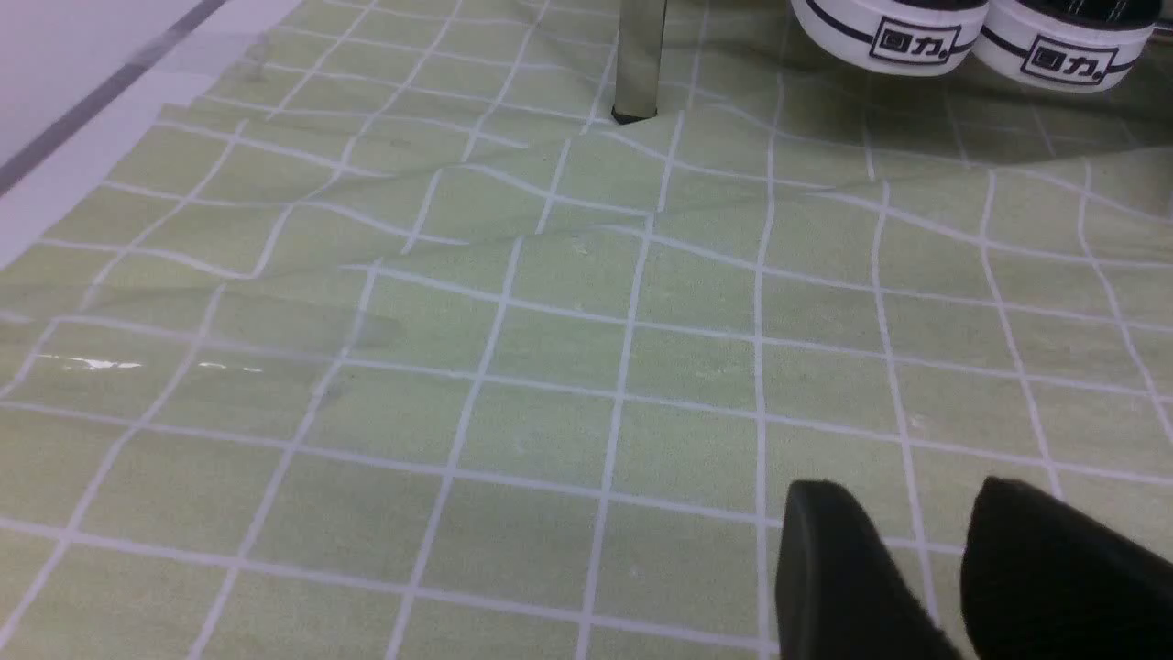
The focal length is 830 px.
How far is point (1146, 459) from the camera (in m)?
0.281
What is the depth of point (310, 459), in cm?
25.6
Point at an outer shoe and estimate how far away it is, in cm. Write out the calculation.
Location: (905, 38)
Endpoints: (812, 38), (976, 38)
Span in pixels = 976 - 812 = 164 px
Physical span: about 6.1 cm
Depth = focal length * physical span / span in pixels = 830 * 6.1 / 164 = 30.9 cm
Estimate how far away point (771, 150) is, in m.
0.399
